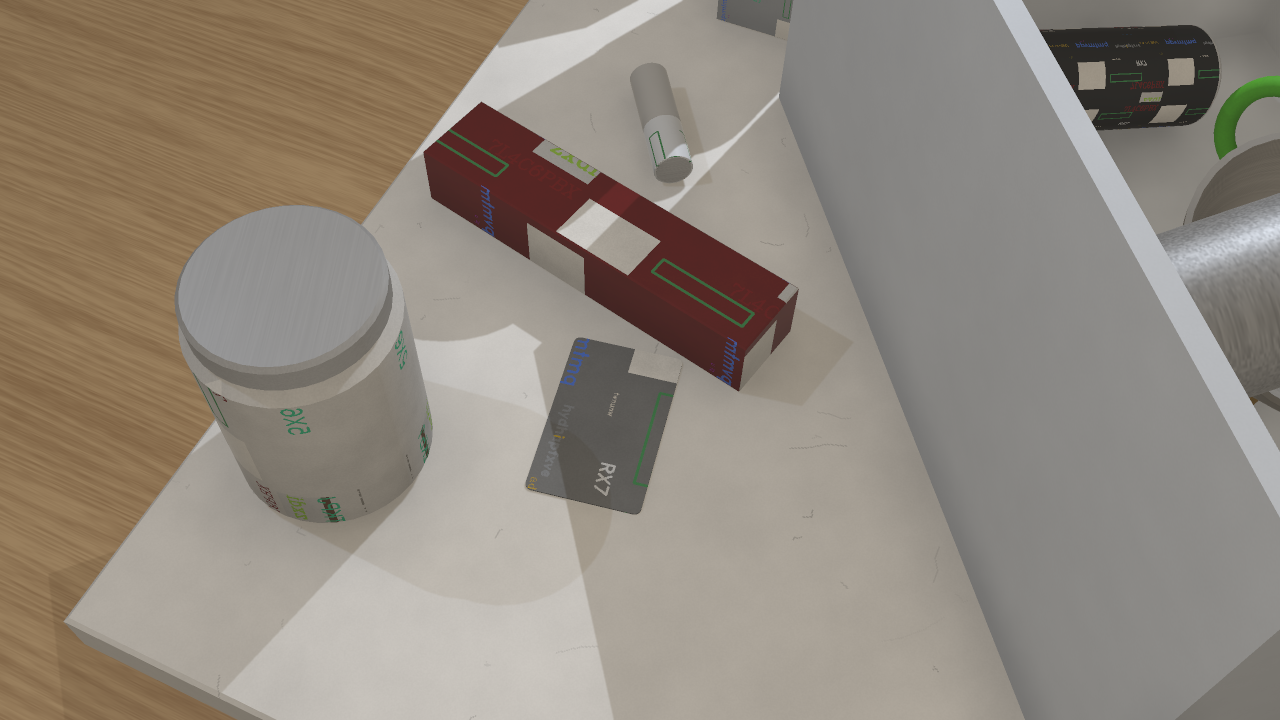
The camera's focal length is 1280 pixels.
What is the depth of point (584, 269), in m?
0.621
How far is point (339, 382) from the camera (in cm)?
48.4
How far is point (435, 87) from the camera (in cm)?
155.7
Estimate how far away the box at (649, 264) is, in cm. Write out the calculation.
Physical span ≈ 19.9 cm
Endpoints: (443, 135), (777, 345)
Span in the image = sqrt((777 - 443)^2 + (345 - 135)^2) = 395 px
Distance from the camera = focal length * physical span / span in the image = 1280 * 19.9 / 395 = 64.5 cm
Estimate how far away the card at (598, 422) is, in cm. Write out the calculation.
Physical span ≈ 5.3 cm
Endpoints: (551, 409), (660, 440)
Span in the image = sqrt((660 - 551)^2 + (440 - 409)^2) = 113 px
Distance from the camera = focal length * physical span / span in the image = 1280 * 5.3 / 113 = 60.0 cm
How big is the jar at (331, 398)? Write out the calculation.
Physical span ≈ 14.0 cm
Endpoints: (241, 217), (385, 505)
Span in the image = sqrt((385 - 241)^2 + (505 - 217)^2) = 322 px
